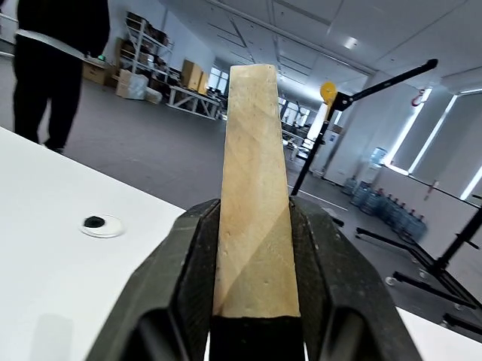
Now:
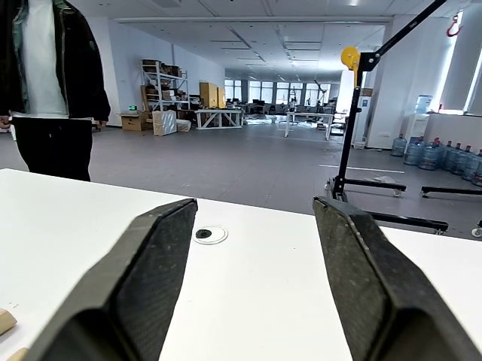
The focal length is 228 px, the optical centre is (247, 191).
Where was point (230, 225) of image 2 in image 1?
[134, 220]
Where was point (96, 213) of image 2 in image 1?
out of view
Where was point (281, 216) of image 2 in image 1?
hidden
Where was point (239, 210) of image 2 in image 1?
[156, 206]
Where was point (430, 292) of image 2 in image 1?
on the gripper
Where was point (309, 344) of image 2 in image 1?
out of view
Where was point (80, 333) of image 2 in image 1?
on the gripper
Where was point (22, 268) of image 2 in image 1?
out of view
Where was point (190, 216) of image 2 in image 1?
on the gripper
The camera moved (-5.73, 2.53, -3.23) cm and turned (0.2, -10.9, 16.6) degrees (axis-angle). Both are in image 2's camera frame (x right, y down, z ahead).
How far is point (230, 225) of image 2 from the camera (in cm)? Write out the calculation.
Same point in image 1: (134, 220)
Lens distortion: small
With the camera's turn undone = (134, 220) rotated by (-0.2, 10.9, -16.6) degrees = (195, 242)
Parallax in x = 195 - 230 = -35 px
Pixels from centre = 195 - 247 = -52 px
Depth = (focal length * move right - pixels from centre * move ahead) / parallax = (228 * (-5.73) - (-52) * (-3.23)) / (-35) = (-1306.44 - 167.96) / (-35) = -1474.4 / (-35) = 42.1 cm
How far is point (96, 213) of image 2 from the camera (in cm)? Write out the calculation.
Same point in image 1: out of view, so can't triangulate
Depth ~ 45.8 cm
